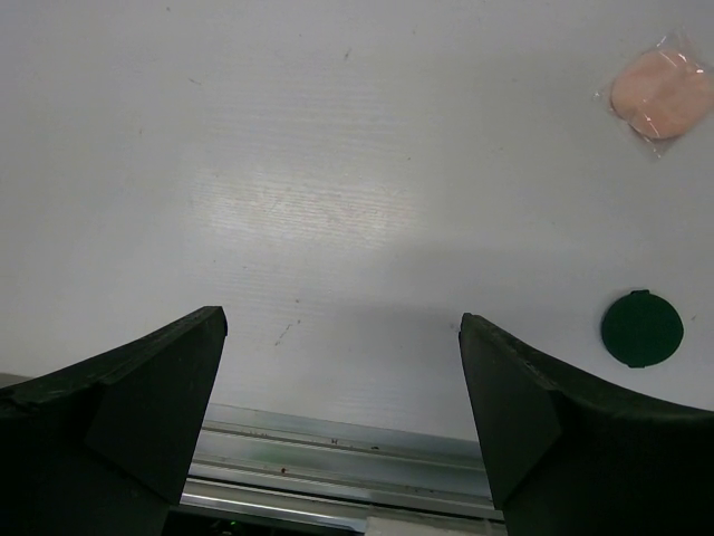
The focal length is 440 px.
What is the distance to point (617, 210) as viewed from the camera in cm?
30.3

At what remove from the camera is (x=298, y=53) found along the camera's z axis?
31.8cm

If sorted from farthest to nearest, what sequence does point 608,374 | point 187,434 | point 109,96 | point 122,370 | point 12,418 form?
point 109,96 > point 608,374 > point 187,434 > point 122,370 > point 12,418

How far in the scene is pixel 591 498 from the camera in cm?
6.8

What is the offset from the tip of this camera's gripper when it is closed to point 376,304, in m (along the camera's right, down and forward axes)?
(0.020, 0.007, 0.174)

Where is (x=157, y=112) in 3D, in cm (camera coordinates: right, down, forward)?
(-15.2, -12.2, 33.1)

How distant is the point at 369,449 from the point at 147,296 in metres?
0.211

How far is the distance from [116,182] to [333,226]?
0.173 metres

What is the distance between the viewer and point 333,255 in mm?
324

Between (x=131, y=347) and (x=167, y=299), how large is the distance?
25.3 centimetres

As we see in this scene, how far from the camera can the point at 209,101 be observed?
12.86 inches

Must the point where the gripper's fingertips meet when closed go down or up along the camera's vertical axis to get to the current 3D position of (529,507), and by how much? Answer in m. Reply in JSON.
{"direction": "down", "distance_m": 0.032}

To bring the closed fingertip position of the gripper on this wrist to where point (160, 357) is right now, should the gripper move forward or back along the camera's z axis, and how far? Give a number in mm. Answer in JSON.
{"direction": "back", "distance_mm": 47}

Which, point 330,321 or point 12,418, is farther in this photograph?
point 330,321

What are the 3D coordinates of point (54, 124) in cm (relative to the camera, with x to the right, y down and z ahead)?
(-23.7, -11.5, 33.9)

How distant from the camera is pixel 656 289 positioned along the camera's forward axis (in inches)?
11.94

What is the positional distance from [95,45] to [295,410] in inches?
12.56

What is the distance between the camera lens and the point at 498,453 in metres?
0.109

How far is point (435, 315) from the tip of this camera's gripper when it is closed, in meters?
0.182

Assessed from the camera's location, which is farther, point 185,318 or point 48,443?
point 185,318

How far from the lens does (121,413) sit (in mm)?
86

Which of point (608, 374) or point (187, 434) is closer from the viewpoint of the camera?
point (187, 434)

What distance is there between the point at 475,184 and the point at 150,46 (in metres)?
0.265

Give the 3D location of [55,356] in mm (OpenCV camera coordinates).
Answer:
(-244, 68, 351)

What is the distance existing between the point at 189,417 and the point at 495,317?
0.244 metres

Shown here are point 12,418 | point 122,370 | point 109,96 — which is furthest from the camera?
point 109,96

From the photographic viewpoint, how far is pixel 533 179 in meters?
0.307
